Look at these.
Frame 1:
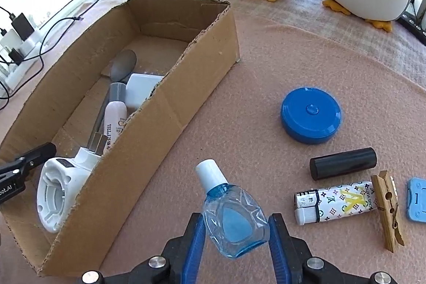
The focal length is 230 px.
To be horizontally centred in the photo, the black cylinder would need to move left.
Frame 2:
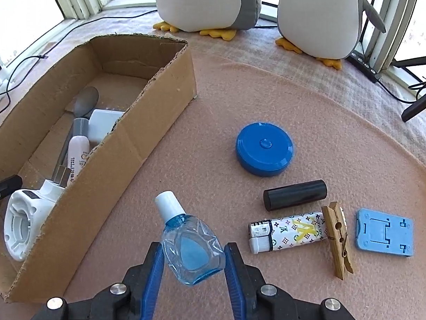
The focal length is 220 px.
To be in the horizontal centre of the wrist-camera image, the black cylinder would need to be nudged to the left.
